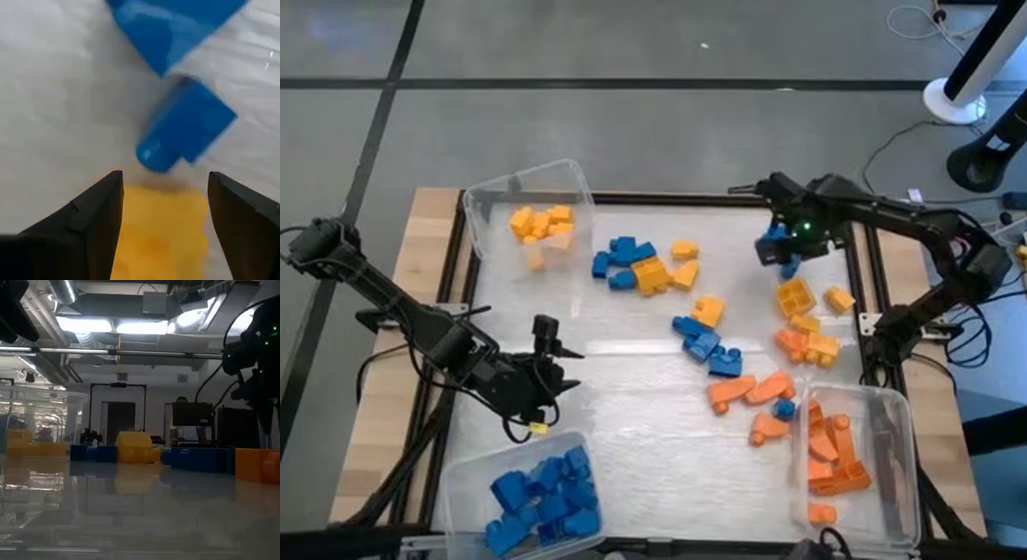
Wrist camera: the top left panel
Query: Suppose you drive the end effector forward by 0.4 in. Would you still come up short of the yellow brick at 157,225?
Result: Yes.
